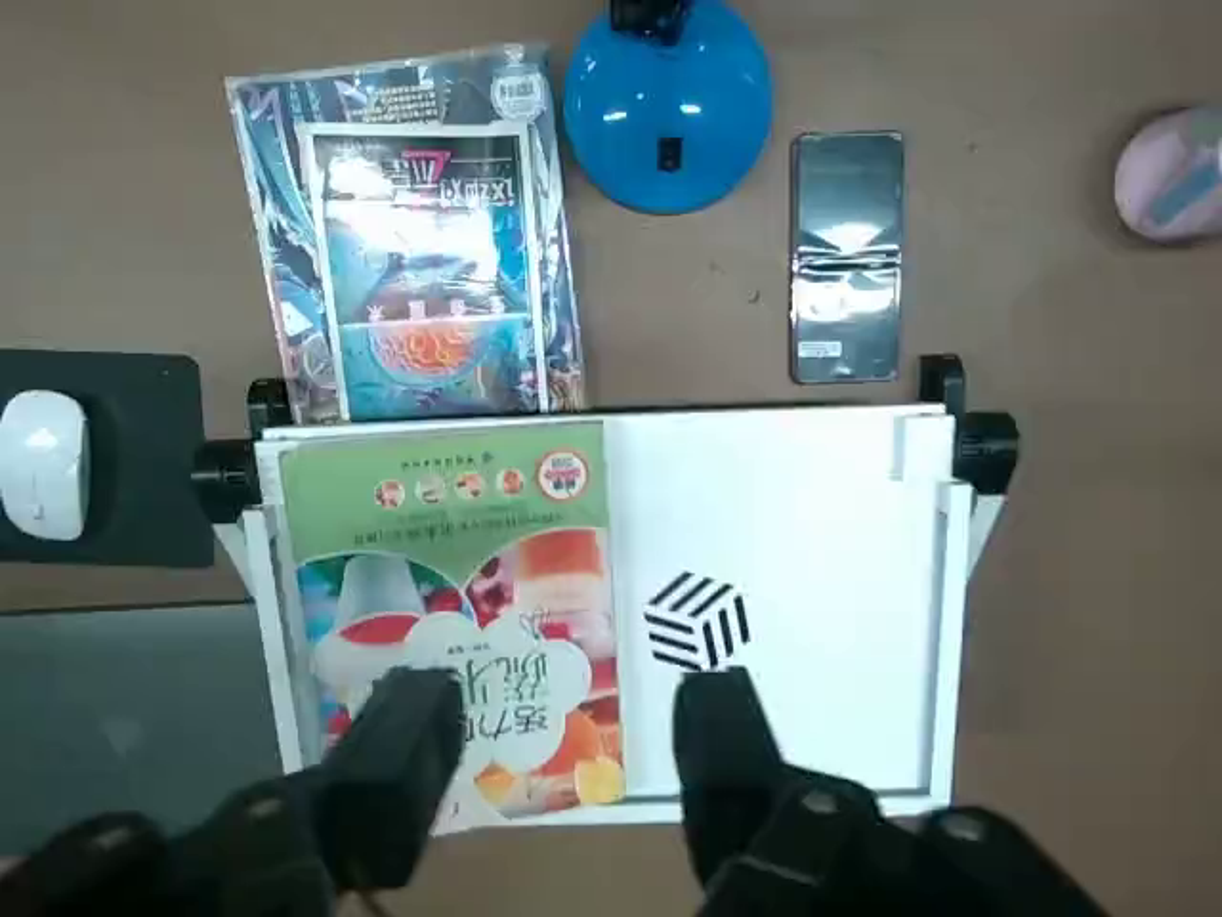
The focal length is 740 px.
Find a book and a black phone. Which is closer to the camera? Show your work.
Book: pixel (447, 549), depth ≈ 40.3 cm
Black phone: pixel (846, 195), depth ≈ 50.0 cm
Comparison: 40.3 < 50.0
Answer: book
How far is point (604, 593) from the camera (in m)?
0.427
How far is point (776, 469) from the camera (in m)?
0.426
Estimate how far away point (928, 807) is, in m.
0.459
